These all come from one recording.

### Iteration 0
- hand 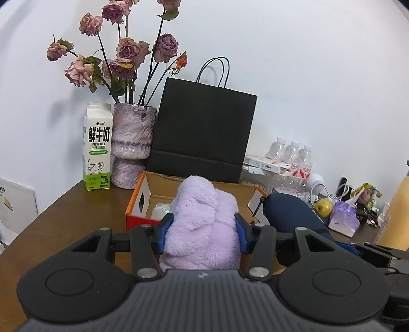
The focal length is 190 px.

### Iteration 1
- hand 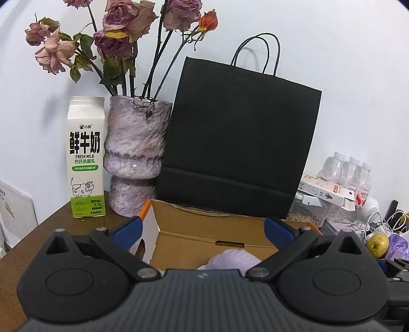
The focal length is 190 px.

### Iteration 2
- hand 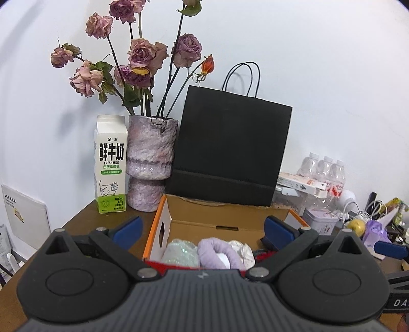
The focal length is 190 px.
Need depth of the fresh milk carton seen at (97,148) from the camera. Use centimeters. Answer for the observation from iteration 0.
43.1 cm
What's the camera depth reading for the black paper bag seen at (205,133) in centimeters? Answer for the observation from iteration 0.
49.3 cm
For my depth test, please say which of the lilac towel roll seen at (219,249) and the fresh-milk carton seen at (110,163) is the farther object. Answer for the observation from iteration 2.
The fresh-milk carton
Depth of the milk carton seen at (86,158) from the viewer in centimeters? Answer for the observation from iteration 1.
29.1 cm
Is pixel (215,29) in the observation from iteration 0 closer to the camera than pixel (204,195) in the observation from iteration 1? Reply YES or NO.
NO
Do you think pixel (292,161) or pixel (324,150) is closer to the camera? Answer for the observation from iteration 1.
Pixel (292,161)
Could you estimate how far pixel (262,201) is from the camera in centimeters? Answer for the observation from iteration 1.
33.4 cm
